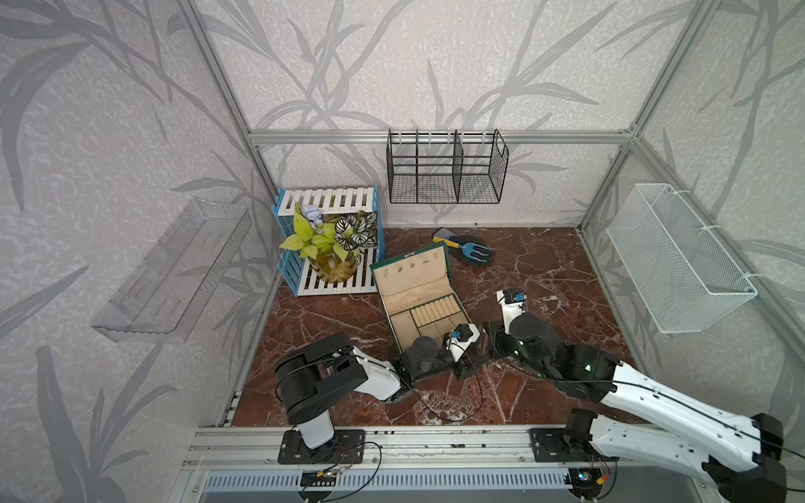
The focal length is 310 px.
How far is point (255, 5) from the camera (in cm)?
72.5
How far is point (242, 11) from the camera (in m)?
0.734
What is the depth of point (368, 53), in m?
0.809
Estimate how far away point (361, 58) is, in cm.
81.6
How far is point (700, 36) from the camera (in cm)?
74.2
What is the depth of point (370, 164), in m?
1.059
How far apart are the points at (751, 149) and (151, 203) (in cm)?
125.7
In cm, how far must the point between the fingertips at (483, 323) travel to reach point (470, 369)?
10.9
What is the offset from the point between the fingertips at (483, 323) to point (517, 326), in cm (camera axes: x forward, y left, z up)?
-18.9, -2.3, 3.9
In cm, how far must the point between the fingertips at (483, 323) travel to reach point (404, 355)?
20.9
